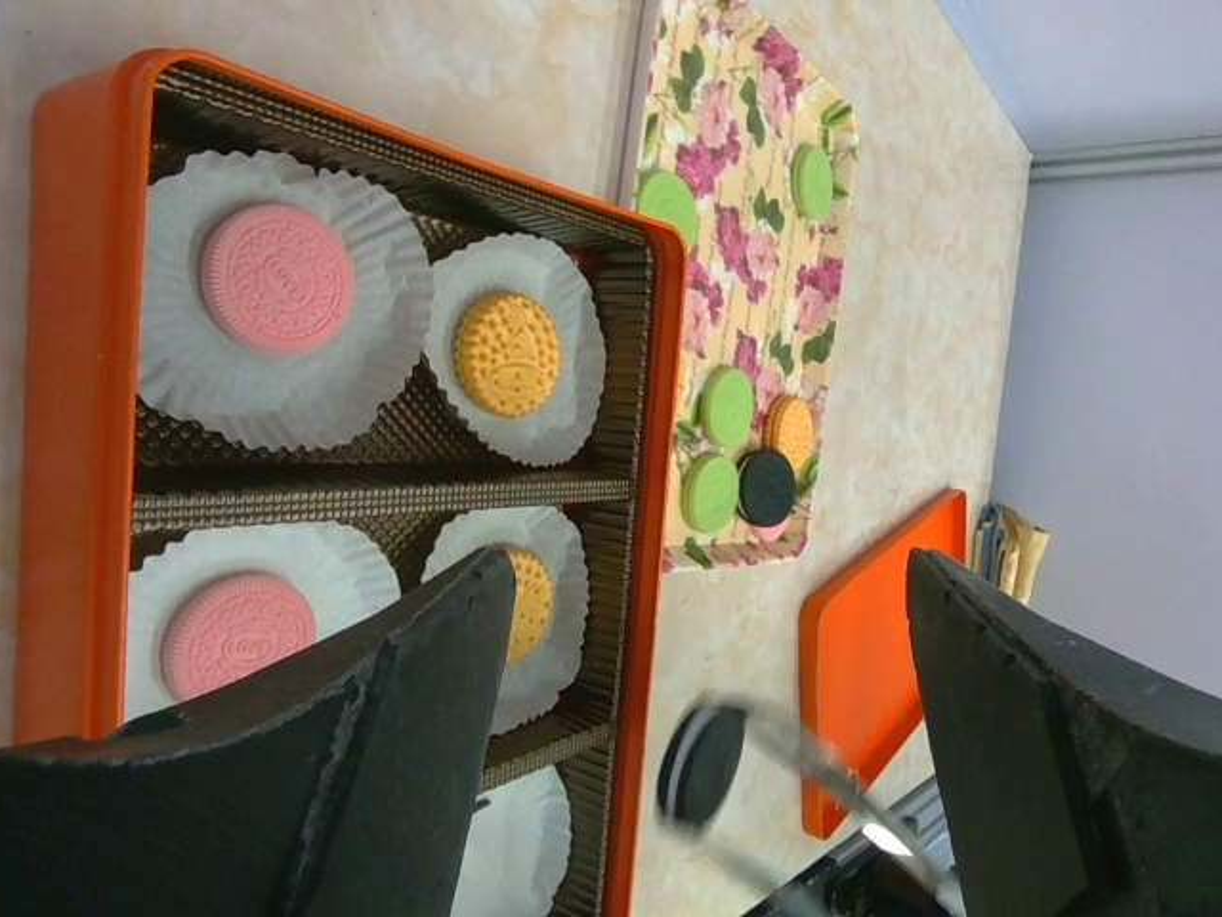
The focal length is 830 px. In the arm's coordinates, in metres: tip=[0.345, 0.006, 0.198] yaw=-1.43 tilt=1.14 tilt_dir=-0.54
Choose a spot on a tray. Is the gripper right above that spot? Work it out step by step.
Tray: pixel (100, 520)
Going straight down, the gripper lands at: (298, 499)
Error right in the picture ≈ -0.051 m
Error up in the picture ≈ 0.002 m
Picture right, in the arm's axes = (cos(yaw), sin(yaw)) = (cos(-1.43), sin(-1.43)) = (0.140, -0.990)
Picture up, in the arm's axes = (-sin(yaw), cos(yaw)) = (0.990, 0.140)
Move = error right * picture right + error up * picture up = -0.051 * (0.140, -0.990) + 0.002 * (0.990, 0.140) = (-0.005, 0.051) m
New position = tip + move = (0.345, 0.006) + (-0.005, 0.051) = (0.340, 0.057) m
Length of the move = sqrt((-0.005)^2 + 0.051^2) = 0.051 m
Lined up (within 0.02 m)? 0.051 >= 0.02, so no
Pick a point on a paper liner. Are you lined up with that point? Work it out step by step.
Paper liner: pixel (279, 402)
Going straight down, the gripper lands at: (298, 499)
Error right in the picture ≈ 0.012 m (measured parallel to the ground, though from here the point appears left of the landing spot)
Error up in the picture ≈ 0.027 m
Picture right, in the arm's axes = (cos(yaw), sin(yaw)) = (cos(-1.43), sin(-1.43)) = (0.140, -0.990)
Picture up, in the arm's axes = (-sin(yaw), cos(yaw)) = (0.990, 0.140)
Move = error right * picture right + error up * picture up = 0.012 * (0.140, -0.990) + 0.027 * (0.990, 0.140) = (0.028, -0.008) m
New position = tip + move = (0.345, 0.006) + (0.028, -0.008) = (0.373, -0.002) m
Length of the move = sqrt(0.028^2 + (-0.008)^2) = 0.029 m
Lined up (within 0.02 m)? 0.029 >= 0.02, so no
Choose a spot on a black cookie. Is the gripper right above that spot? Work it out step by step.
Black cookie: pixel (762, 469)
Going straight down, the gripper lands at: (298, 499)
Error right in the picture ≈ 0.291 m
Error up in the picture ≈ -0.015 m (measured parallel to the ground, though from here the point appears above the landing spot)
Picture right, in the arm's axes = (cos(yaw), sin(yaw)) = (cos(-1.43), sin(-1.43)) = (0.140, -0.990)
Picture up, in the arm's axes = (-sin(yaw), cos(yaw)) = (0.990, 0.140)
Move = error right * picture right + error up * picture up = 0.291 * (0.140, -0.990) + (-0.015) * (0.990, 0.140) = (0.026, -0.290) m
New position = tip + move = (0.345, 0.006) + (0.026, -0.290) = (0.371, -0.284) m
Length of the move = sqrt(0.026^2 + (-0.290)^2) = 0.291 m
Lined up (within 0.02 m)? 0.291 >= 0.02, so no
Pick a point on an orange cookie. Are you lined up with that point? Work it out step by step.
Orange cookie: pixel (791, 428)
Going straight down, the gripper lands at: (298, 499)
Error right in the picture ≈ 0.331 m
Error up in the picture ≈ 0.007 m
Picture right, in the arm's axes = (cos(yaw), sin(yaw)) = (cos(-1.43), sin(-1.43)) = (0.140, -0.990)
Picture up, in the arm's axes = (-sin(yaw), cos(yaw)) = (0.990, 0.140)
Move = error right * picture right + error up * picture up = 0.331 * (0.140, -0.990) + 0.007 * (0.990, 0.140) = (0.053, -0.327) m
New position = tip + move = (0.345, 0.006) + (0.053, -0.327) = (0.398, -0.321) m
Length of the move = sqrt(0.053^2 + (-0.327)^2) = 0.331 m
Lined up (within 0.02 m)? 0.331 >= 0.02, so no
